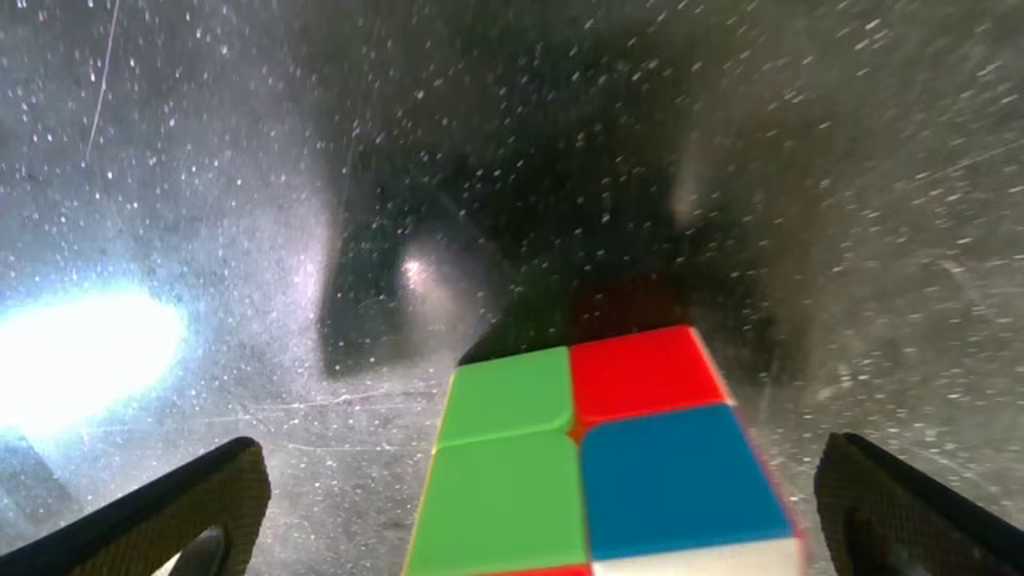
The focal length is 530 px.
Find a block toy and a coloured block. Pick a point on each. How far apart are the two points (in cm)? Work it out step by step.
Block toy: at (599, 477), depth ≈ 7.4 cm
Coloured block: at (677, 488), depth ≈ 6.9 cm
Difference across the image ≈ 1.0 cm
Depth difference = 7.4 - 6.9 = 0.5 cm
Total distance = √(difference across the image² + depth difference²) = √(1.0² + 0.5²) = 1.1 cm
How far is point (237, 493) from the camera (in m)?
0.09
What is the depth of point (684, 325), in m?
0.10
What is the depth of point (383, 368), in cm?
11.5
